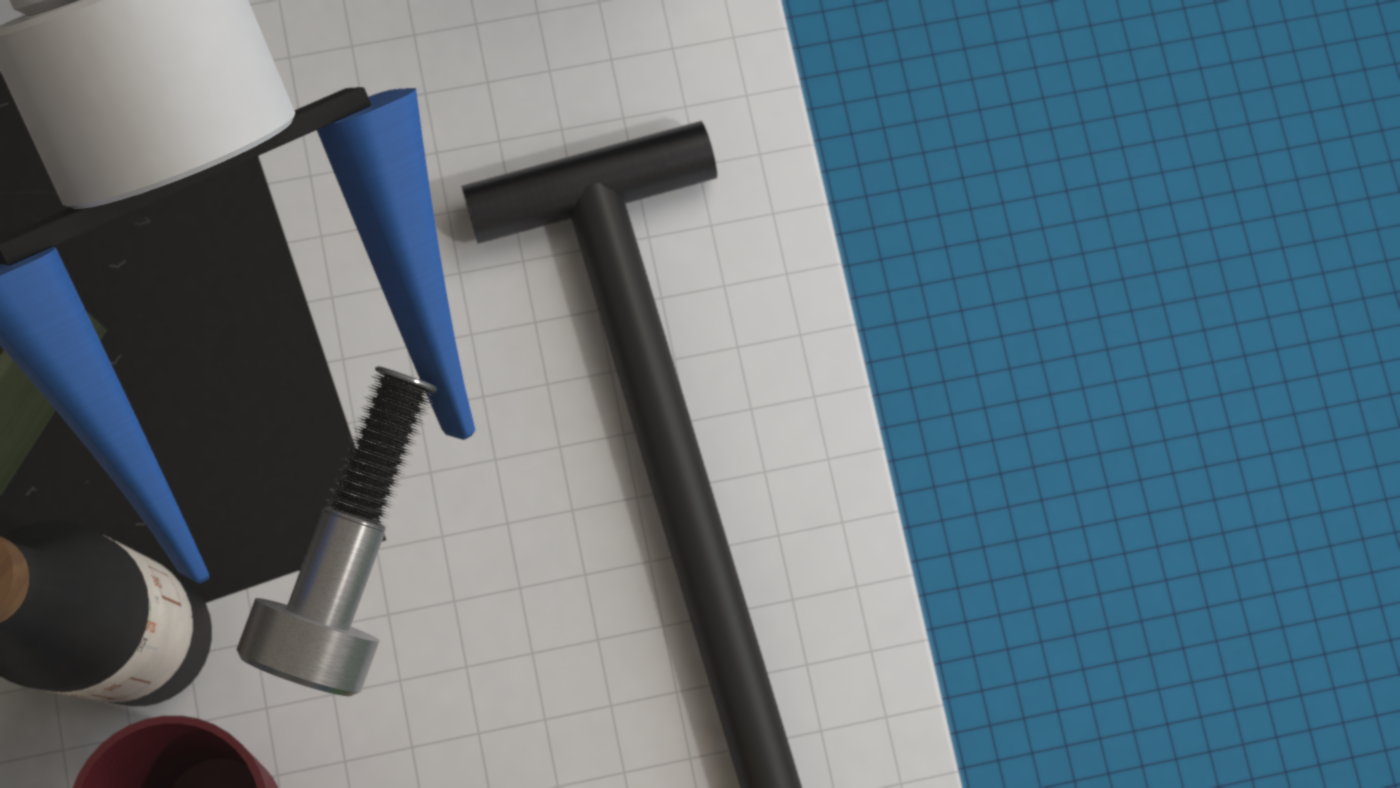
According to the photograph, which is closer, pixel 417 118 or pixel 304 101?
pixel 417 118

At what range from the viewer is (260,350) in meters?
0.863

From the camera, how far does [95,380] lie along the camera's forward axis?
518 mm

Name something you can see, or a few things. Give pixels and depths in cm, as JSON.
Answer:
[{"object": "hammer", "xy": [656, 405], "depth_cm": 83.9}]

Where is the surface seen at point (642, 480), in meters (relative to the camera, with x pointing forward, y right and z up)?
(0.858, -0.025, -0.038)

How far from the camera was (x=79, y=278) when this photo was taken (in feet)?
2.841

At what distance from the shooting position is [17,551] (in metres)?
0.624

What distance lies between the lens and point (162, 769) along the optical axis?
0.796m

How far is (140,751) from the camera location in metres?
0.759

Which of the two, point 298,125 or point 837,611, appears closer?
point 298,125

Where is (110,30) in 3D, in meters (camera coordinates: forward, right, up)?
(0.493, -0.148, 0.091)

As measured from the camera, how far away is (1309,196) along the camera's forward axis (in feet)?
5.919

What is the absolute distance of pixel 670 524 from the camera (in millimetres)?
834

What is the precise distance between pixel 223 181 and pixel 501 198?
0.129 m

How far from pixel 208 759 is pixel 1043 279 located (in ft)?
3.662

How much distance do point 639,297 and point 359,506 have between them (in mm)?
299

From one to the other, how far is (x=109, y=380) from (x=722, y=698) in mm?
366

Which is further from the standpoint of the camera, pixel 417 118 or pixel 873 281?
pixel 873 281
